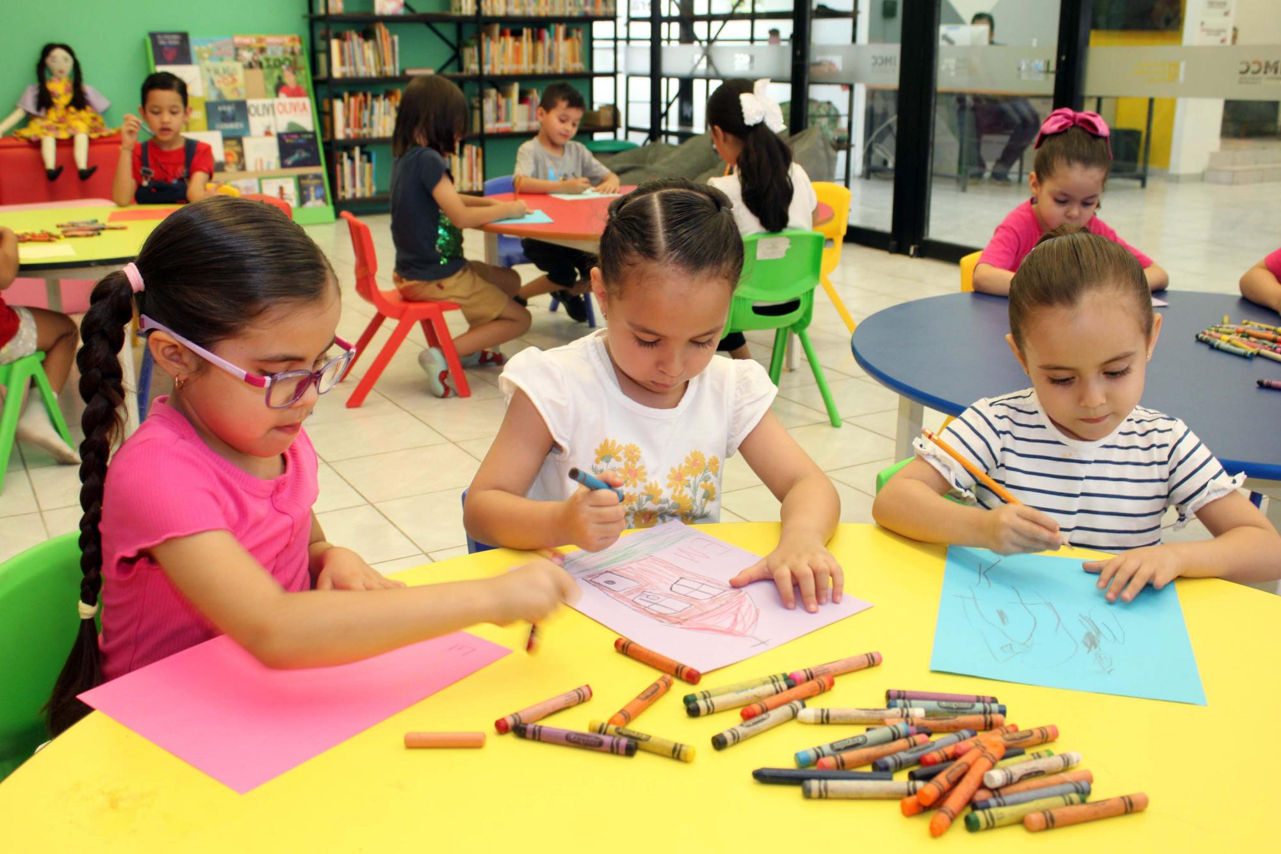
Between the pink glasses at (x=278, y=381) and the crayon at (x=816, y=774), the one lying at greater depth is the pink glasses.
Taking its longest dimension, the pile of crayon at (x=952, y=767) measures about 0.238 m.
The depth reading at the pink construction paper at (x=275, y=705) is 1.112 m.
